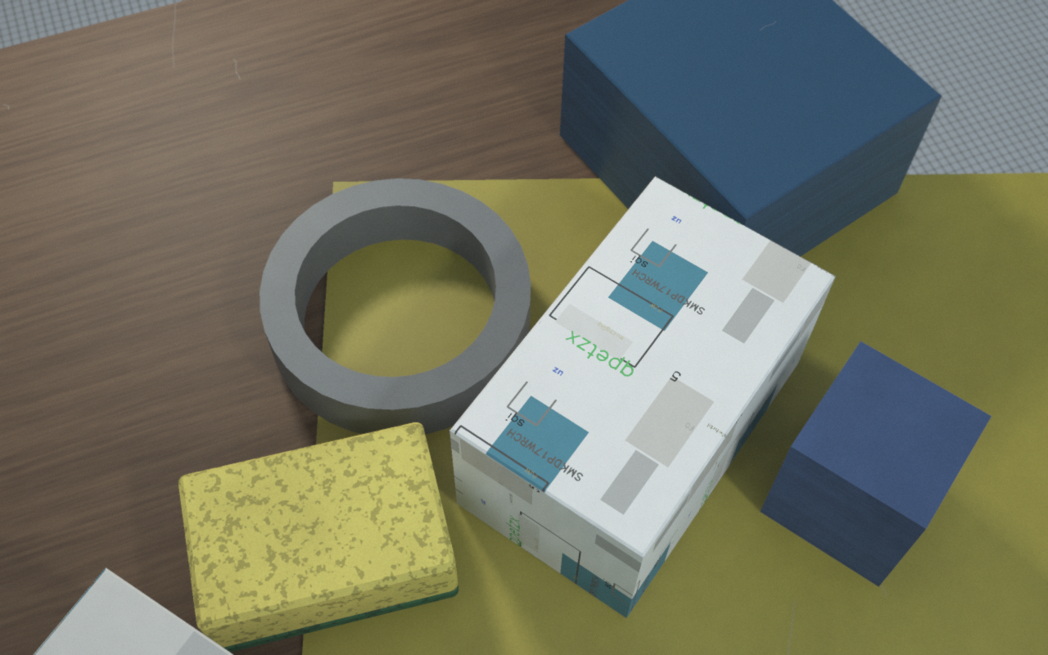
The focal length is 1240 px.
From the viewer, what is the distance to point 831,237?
0.51 meters

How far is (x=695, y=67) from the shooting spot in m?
0.47

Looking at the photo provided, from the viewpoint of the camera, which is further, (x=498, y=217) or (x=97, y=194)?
(x=97, y=194)

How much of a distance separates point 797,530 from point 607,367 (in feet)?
0.32

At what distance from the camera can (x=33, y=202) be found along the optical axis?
0.52 meters

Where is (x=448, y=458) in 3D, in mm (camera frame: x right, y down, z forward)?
(-28, 49, 461)

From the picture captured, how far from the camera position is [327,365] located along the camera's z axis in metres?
0.45

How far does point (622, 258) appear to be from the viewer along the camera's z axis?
0.43 metres

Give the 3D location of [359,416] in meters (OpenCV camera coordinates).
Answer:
(-0.060, 0.032, 0.452)

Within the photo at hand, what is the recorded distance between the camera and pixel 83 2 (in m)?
1.56

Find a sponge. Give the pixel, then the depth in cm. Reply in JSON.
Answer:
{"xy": [316, 538], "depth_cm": 41.2}

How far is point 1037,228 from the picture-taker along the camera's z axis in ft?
1.69

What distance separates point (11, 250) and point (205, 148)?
90 mm

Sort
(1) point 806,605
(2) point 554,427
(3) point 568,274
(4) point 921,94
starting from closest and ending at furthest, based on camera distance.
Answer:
1. (2) point 554,427
2. (1) point 806,605
3. (4) point 921,94
4. (3) point 568,274

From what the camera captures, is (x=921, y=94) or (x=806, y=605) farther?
(x=921, y=94)

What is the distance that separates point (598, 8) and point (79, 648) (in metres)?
0.37

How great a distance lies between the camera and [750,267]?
0.43 m

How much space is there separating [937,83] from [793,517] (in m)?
1.20
